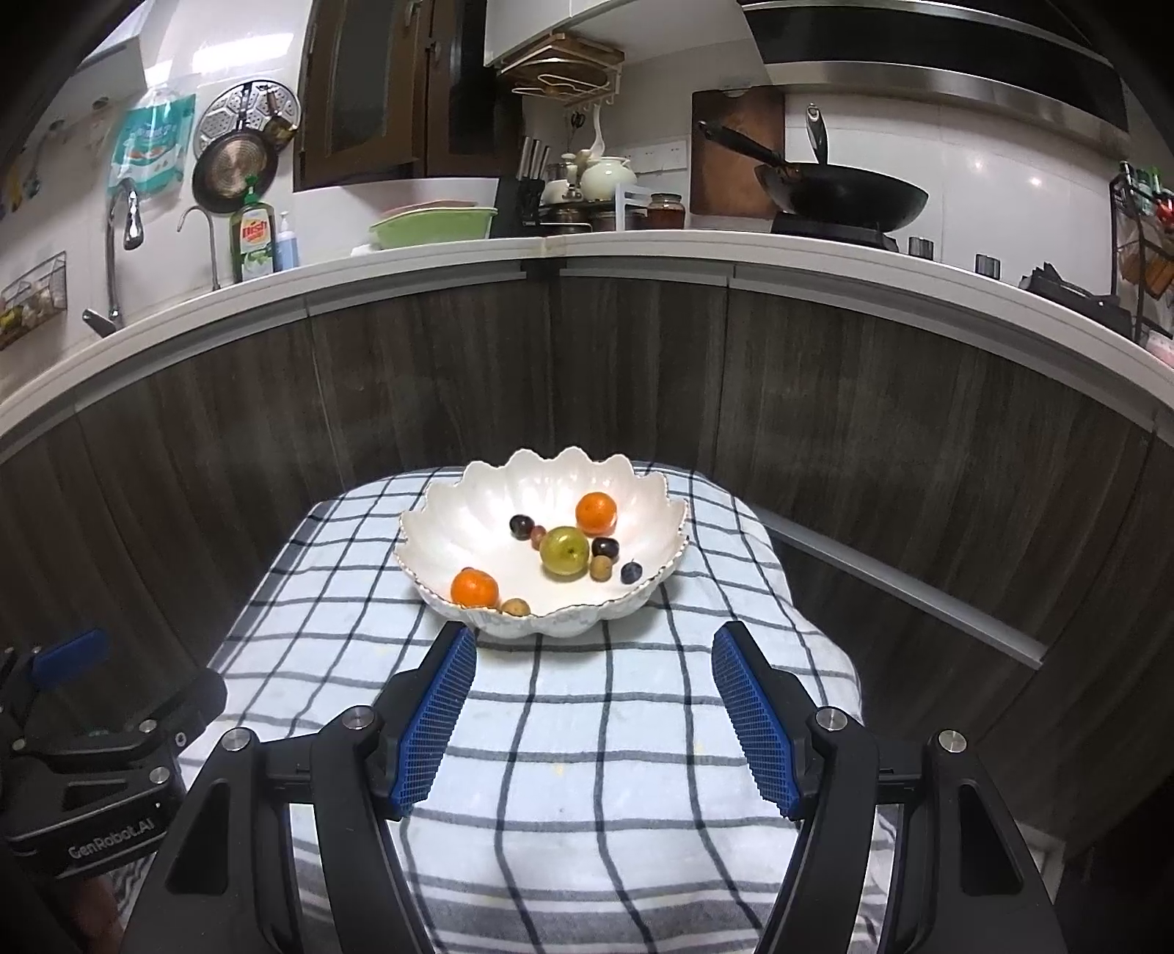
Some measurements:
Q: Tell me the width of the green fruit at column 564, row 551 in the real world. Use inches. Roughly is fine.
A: about 2 inches
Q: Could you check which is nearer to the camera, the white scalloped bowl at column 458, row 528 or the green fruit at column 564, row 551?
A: the green fruit
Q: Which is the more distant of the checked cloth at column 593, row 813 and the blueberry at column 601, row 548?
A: the blueberry
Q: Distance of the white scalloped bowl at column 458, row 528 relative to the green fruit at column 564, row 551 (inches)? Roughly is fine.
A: about 6 inches
